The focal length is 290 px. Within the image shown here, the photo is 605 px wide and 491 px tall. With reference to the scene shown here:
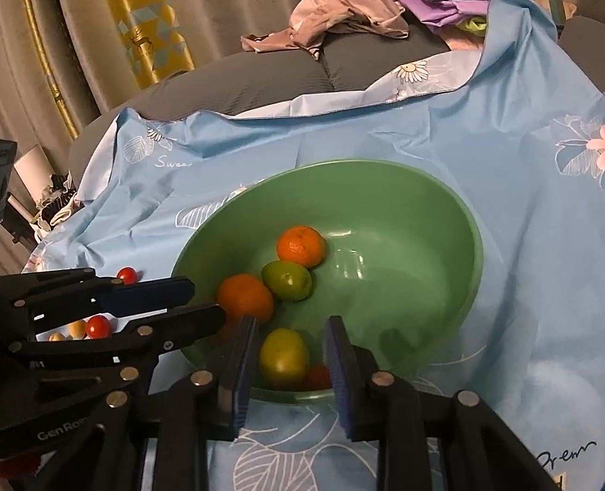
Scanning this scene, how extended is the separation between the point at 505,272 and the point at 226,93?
58.1 cm

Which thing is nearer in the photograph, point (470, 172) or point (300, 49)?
point (470, 172)

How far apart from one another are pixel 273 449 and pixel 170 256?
0.872 ft

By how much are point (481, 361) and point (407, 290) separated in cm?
8.3

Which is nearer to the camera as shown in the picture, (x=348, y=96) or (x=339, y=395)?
(x=339, y=395)

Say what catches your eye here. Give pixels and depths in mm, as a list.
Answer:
- yellow-green fruit (284,356): 166 mm

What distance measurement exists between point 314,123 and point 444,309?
45.6cm

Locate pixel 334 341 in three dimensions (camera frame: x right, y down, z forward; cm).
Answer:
(1.1, 3.4, 9.8)

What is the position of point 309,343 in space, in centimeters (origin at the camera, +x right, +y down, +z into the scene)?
(0.5, 7.2, 20.3)

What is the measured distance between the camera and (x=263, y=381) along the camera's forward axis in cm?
16.3

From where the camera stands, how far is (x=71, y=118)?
0.825m

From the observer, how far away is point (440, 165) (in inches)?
13.63

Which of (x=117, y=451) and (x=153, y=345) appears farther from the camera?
(x=153, y=345)

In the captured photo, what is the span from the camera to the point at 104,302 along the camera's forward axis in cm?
12.3

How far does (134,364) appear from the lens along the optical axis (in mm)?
84

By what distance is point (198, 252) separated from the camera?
21.5 cm

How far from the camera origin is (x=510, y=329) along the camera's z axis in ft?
0.498

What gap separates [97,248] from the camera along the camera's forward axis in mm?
368
